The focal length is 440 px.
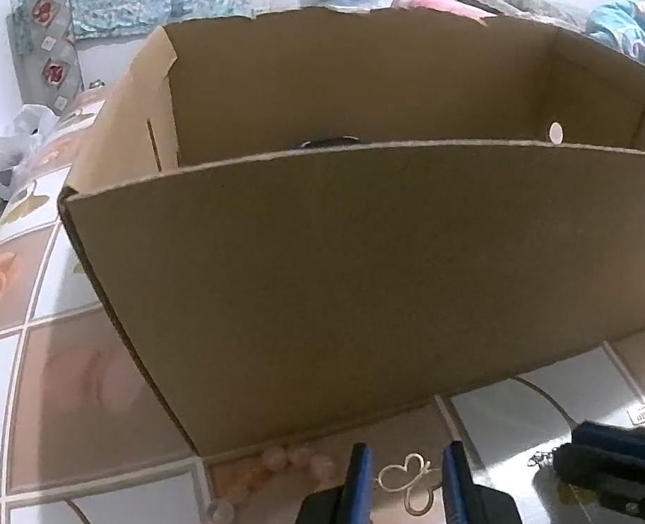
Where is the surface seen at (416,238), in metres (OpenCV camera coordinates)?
(0.022, -0.006, 0.100)

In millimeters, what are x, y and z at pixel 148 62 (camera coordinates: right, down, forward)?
(-85, -98, 182)

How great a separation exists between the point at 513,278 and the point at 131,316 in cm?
10.5

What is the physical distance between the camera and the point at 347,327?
11.8cm

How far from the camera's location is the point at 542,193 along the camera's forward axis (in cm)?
9.7

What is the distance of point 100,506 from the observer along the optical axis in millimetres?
133

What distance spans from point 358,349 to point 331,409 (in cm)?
3.5

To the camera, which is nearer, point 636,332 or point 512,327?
point 512,327

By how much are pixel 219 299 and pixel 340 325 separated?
1.37 inches

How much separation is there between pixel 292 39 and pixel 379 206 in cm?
21.5

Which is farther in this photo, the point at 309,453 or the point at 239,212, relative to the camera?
the point at 309,453

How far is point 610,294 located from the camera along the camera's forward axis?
0.145 meters

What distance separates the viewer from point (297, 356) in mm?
122

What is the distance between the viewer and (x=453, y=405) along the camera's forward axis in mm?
161

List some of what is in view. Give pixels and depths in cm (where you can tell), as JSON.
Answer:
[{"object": "thin gold butterfly ring", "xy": [408, 479]}, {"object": "pink bead bracelet", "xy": [254, 482]}, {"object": "tiled table", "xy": [104, 367], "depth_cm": 18.2}, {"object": "cardboard box", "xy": [400, 274], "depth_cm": 10.8}]

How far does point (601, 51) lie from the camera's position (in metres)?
0.243

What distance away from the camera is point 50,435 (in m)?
0.155

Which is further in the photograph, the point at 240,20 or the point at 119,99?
the point at 240,20
